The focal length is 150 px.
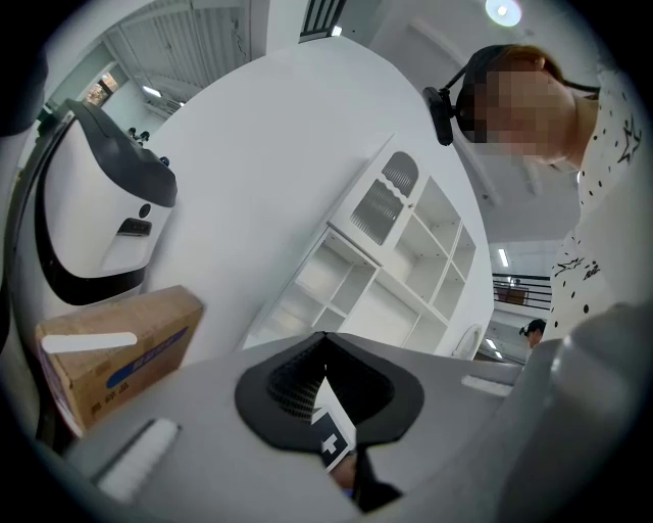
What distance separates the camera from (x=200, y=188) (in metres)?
0.633

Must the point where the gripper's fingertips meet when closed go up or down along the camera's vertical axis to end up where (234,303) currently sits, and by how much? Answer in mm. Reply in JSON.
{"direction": "down", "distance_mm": 182}

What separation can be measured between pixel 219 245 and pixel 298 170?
0.571 meters

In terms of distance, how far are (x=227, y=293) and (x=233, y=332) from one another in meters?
0.211

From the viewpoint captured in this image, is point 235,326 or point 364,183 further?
point 235,326

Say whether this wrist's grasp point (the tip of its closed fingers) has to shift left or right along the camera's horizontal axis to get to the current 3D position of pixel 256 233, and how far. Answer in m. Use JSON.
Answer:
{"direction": "left", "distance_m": 0.354}

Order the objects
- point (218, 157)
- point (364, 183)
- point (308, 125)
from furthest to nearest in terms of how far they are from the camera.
point (308, 125) → point (218, 157) → point (364, 183)

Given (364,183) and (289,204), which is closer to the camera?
(364,183)

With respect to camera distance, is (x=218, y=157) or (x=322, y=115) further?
(x=322, y=115)

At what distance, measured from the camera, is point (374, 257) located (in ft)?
1.952

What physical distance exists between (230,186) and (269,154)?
27.6 centimetres

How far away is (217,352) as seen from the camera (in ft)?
2.145

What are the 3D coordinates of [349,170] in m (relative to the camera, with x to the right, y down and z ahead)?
(0.139, -0.524, 0.844)

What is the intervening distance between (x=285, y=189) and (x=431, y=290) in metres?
0.960

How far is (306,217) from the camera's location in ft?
2.571

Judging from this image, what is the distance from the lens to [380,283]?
0.904 metres

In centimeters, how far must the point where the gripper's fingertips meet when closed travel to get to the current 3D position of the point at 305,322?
72.6

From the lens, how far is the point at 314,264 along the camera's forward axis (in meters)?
0.778

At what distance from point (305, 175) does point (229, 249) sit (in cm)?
56.0

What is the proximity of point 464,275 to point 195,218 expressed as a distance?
1.660m

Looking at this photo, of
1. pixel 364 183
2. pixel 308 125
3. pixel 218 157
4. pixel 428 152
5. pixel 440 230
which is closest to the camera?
pixel 364 183

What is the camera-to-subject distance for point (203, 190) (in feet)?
2.095

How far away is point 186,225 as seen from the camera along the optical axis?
61.8cm

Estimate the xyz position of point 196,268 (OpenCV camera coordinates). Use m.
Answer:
(-0.654, 0.055, 0.638)

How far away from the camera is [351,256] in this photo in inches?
27.58

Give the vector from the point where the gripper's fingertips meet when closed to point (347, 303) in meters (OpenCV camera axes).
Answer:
(0.084, 0.149, 0.536)

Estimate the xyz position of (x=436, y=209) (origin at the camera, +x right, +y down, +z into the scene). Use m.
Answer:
(0.739, -0.319, 0.881)
